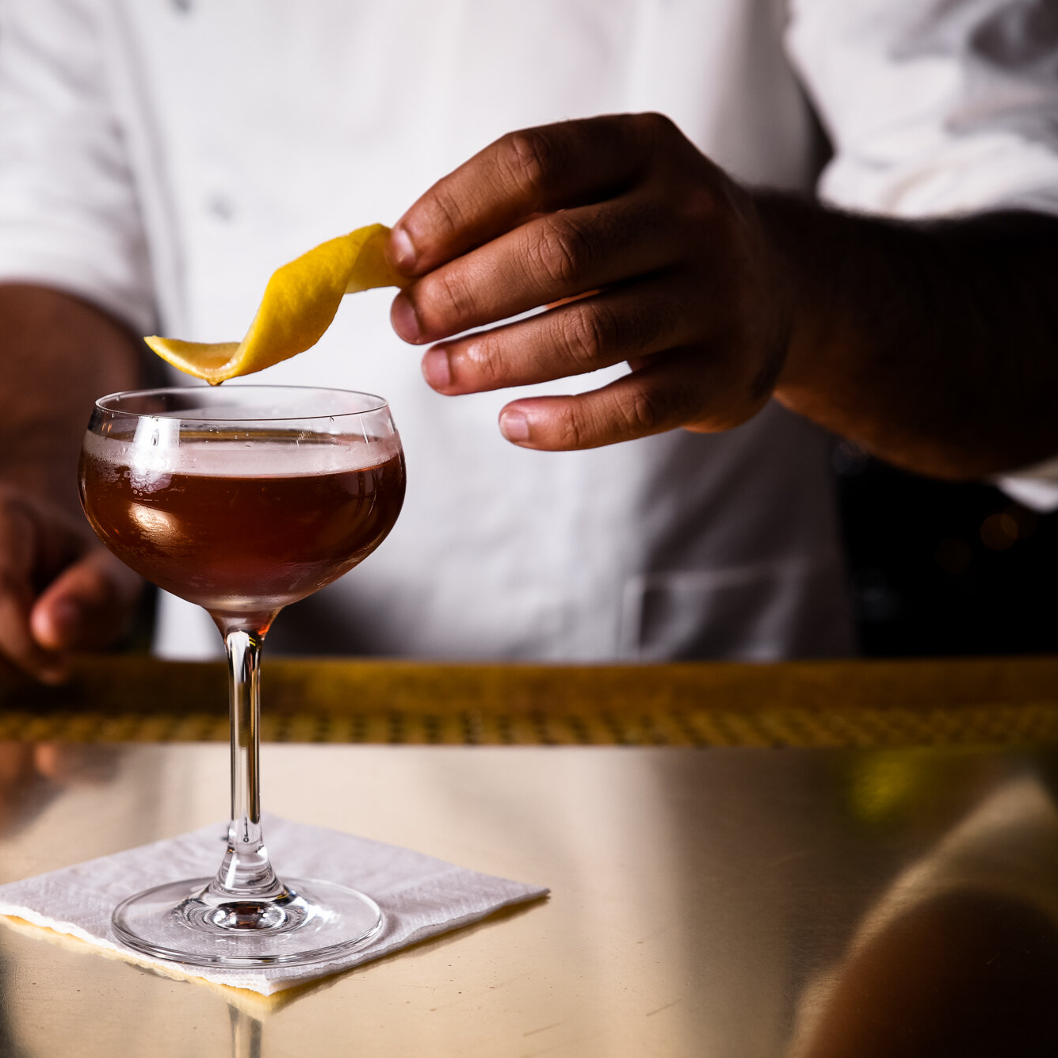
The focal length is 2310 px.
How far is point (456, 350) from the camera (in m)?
0.66
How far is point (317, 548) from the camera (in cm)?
64.5
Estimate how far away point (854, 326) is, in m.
0.77
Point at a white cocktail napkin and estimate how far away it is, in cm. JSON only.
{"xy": [291, 854], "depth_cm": 70.6}
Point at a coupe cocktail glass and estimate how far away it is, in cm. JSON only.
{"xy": [245, 563], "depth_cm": 64.6}
